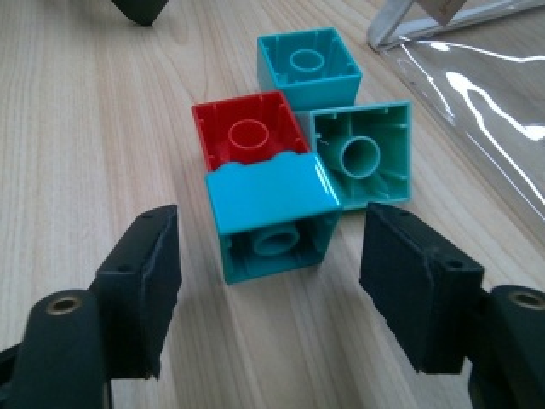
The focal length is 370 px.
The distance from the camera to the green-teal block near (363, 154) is 121 mm.
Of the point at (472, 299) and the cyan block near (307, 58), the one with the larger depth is the cyan block near (307, 58).
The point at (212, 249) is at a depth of 119 mm.
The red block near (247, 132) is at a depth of 119 mm.
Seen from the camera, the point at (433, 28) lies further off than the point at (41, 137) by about 39 mm.
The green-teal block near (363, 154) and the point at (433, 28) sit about 101 mm from each other.
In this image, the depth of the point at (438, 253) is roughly 71 mm.
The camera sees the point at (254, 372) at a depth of 100 mm.
